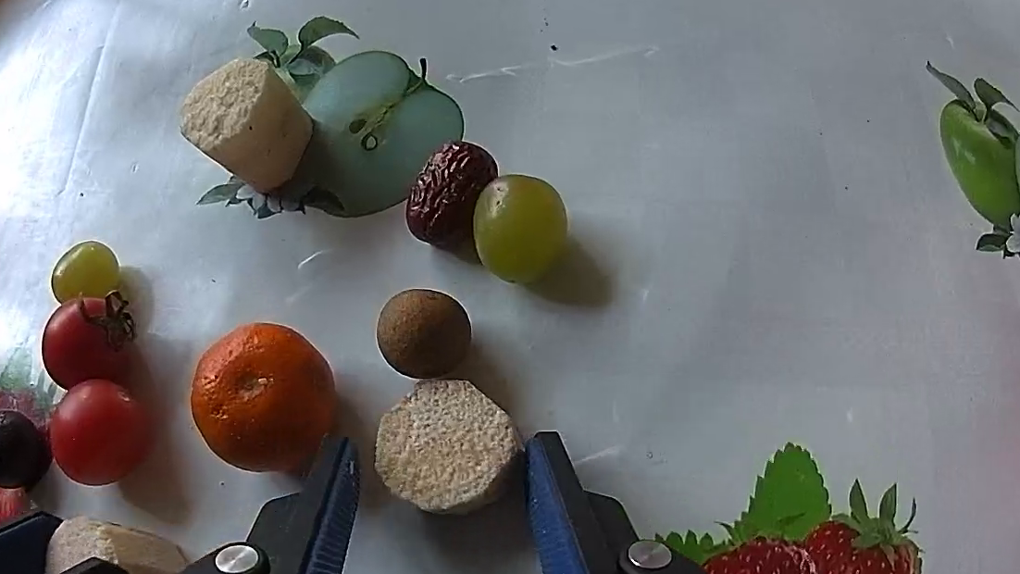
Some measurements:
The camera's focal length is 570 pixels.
(1) Looking at the picture, what's the actual width of the green grape seen at (517,212) (mm)? No need to be exact. Spell it out.
Solution: twenty-three millimetres
(2) distance camera the green grape seen at (517,212)
Measure in mm. No need to be exact. Spell it out.
Solution: one hundred thirty-one millimetres
